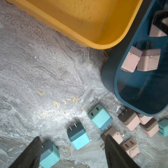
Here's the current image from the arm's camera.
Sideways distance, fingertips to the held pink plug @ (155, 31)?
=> 17.9 centimeters right
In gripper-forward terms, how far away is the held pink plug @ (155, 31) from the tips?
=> 16.9 centimeters
